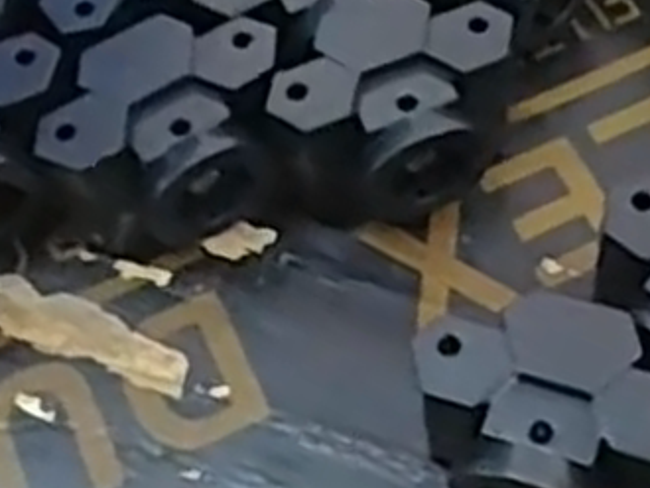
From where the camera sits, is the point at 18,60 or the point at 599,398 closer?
the point at 599,398

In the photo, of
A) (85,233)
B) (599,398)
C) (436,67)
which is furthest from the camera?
(85,233)

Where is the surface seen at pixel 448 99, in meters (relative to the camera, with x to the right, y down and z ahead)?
(0.028, -0.033, 0.308)

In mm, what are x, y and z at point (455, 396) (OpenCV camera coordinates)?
(26, 30, 272)

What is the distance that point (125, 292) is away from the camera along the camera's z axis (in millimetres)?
334

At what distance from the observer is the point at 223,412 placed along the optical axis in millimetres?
317

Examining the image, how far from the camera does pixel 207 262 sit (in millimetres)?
336

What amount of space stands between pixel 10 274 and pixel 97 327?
0.027m

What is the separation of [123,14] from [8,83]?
0.031 m

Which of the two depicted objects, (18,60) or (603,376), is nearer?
(603,376)

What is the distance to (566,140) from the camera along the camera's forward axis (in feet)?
1.118

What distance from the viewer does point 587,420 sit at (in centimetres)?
26.7

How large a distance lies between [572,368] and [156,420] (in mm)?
101

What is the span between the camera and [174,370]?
0.324m

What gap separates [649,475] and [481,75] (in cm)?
9.6

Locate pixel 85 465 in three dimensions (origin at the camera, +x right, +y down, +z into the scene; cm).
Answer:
(-5.3, 4.9, 31.3)

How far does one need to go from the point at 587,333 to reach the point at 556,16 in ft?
0.345

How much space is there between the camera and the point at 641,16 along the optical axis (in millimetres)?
357

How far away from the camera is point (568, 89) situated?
0.348 meters

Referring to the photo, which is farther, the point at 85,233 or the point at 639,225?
the point at 85,233

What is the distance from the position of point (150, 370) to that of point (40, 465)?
0.032 metres

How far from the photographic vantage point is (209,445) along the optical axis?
0.314 metres

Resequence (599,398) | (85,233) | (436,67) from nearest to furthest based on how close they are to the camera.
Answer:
(599,398) → (436,67) → (85,233)
